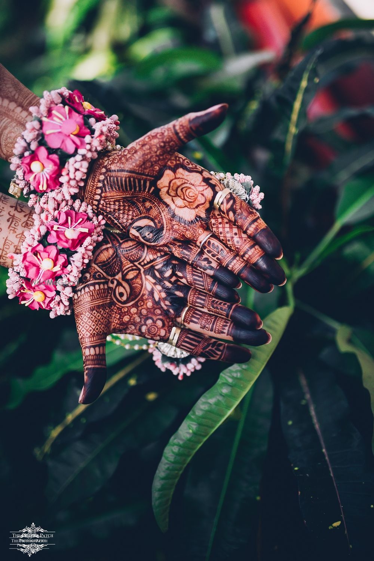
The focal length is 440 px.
the green leaf @ (211, 415) depth from viewpoint: 38.8 cm
the green leaf @ (211, 415) tip-to-tip length: 22.0 cm
